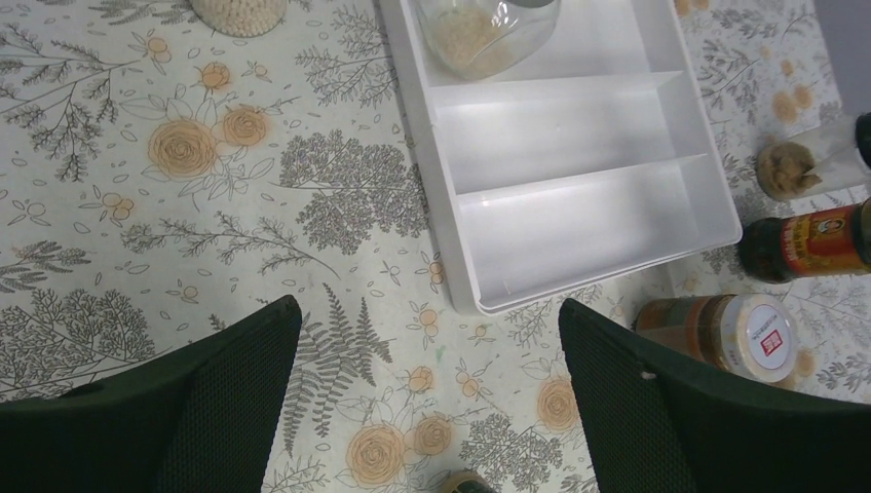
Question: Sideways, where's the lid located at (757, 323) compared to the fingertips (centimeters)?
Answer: Right by 22 centimeters

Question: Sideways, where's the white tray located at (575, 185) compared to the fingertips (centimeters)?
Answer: Right by 12 centimeters

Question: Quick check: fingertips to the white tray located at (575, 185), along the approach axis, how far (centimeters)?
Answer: 21 centimeters

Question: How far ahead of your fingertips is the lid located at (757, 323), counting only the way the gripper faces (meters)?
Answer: 0.07 meters

